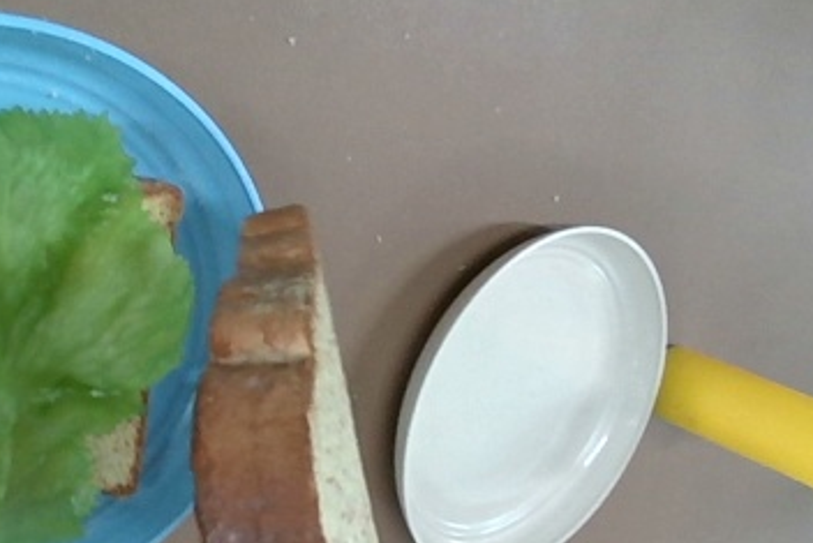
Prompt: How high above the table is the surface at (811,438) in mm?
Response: It's 119 millimeters up.

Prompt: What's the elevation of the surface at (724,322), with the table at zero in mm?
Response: It's 0 millimeters up.

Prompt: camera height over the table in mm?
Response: It's 298 millimeters up.

